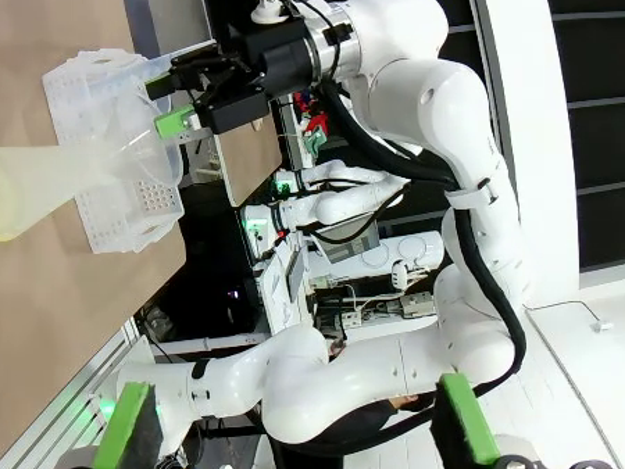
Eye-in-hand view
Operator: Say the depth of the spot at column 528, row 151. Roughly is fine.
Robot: Close to 179 inches.
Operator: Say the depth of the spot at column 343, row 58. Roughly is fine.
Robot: Close to 20 inches.
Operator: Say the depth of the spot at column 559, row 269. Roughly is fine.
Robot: Close to 189 inches.
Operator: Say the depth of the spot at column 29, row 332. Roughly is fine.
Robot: Close to 20 inches.
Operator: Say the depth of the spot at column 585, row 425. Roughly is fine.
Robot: Close to 118 inches.
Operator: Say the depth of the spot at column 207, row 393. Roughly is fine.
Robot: Close to 33 inches.
